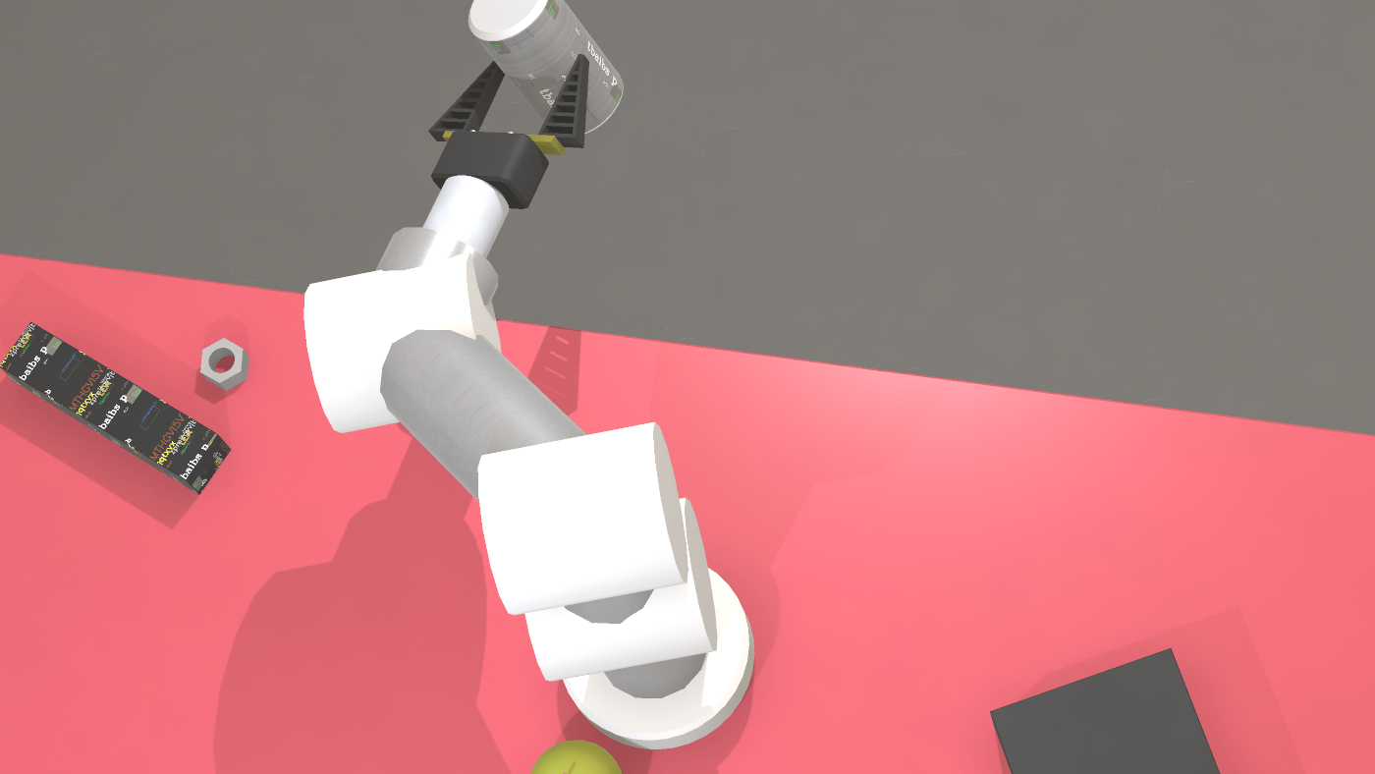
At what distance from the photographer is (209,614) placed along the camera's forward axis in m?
2.35

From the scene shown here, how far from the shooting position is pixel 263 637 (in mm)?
2337

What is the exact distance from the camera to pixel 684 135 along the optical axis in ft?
10.72

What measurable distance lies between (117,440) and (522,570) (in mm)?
519

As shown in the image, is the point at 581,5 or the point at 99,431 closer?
the point at 99,431

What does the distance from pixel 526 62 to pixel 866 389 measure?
0.35 metres

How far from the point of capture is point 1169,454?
7.460 feet

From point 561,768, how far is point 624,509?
29.9 cm

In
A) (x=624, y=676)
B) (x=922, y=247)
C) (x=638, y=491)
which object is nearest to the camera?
(x=638, y=491)

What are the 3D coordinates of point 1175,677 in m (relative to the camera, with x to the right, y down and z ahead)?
(0.336, 0.200, 2.175)

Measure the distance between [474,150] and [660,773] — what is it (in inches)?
18.21

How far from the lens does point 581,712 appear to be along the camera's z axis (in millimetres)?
2260

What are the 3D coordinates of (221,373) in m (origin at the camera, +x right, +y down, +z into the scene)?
(-0.355, -0.010, 2.400)

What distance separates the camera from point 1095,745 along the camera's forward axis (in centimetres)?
216.8

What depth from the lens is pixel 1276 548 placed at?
2.24 m

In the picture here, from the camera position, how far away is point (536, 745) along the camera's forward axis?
227.4 centimetres

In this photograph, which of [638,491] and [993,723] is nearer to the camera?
[638,491]
